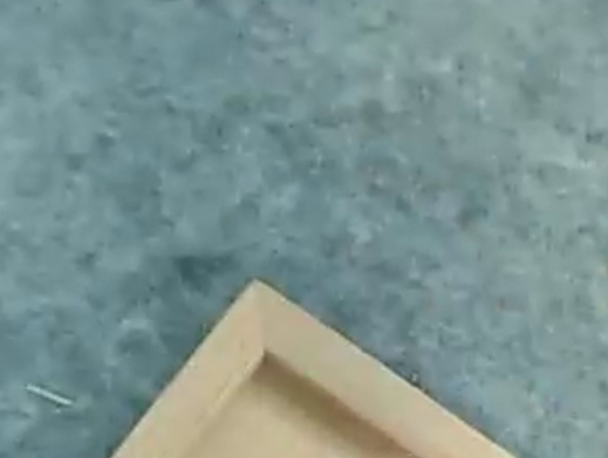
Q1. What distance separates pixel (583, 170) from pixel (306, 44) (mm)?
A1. Just about 62 mm.

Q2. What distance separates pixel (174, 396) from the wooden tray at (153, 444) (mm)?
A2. Just about 9 mm.

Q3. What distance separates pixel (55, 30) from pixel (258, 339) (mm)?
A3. Just about 77 mm.

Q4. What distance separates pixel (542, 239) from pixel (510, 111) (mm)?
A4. Just about 28 mm.

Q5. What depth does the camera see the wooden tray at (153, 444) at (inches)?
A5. It's 6.3 in away.

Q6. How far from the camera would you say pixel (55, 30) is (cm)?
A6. It's roughly 19.7 cm from the lens.

